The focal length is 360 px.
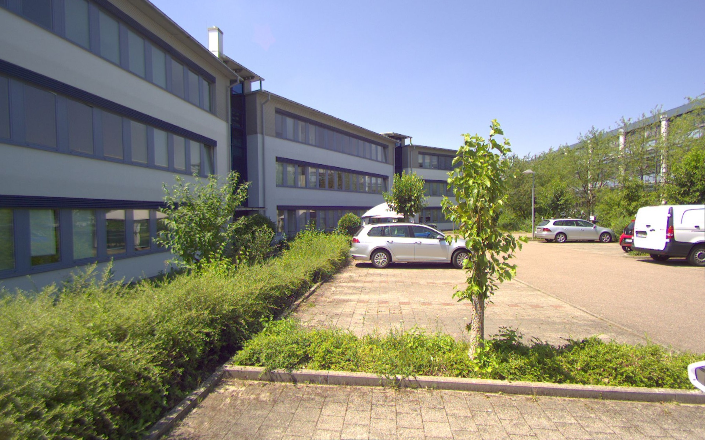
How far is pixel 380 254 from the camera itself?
11.9 m

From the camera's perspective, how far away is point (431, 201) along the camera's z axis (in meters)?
3.83

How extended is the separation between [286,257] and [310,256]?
91cm

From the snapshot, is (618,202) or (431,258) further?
(618,202)

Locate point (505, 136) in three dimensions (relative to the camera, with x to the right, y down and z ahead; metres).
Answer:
(1.44, -0.79, 3.47)

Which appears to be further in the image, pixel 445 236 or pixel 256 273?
pixel 256 273

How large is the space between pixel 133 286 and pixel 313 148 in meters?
18.7

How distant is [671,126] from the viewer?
26.2 m

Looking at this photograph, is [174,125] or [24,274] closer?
[24,274]

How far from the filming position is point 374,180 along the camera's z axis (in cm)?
3726

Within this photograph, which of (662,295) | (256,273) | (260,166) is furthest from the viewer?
(260,166)

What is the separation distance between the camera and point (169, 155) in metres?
15.6

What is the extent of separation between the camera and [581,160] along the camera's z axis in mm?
30376

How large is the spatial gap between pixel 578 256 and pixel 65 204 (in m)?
17.2

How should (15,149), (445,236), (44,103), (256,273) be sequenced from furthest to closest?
(44,103)
(15,149)
(256,273)
(445,236)

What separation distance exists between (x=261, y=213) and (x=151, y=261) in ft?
20.7

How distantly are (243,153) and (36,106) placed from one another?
1371 cm

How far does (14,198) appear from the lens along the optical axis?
9.23 meters

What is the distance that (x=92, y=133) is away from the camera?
11.8m

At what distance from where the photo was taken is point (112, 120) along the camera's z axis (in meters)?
12.7

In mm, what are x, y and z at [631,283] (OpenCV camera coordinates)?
(6330, 1336, 8294)

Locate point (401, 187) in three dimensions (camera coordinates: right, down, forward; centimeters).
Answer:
(182, -132, 1429)

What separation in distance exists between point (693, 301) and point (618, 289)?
123 centimetres
